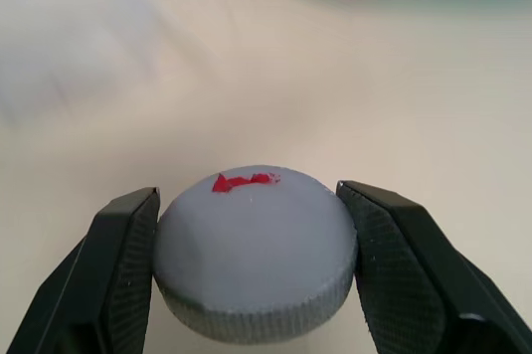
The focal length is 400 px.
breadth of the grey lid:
4.3 centimeters.
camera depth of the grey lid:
7.8 centimeters.
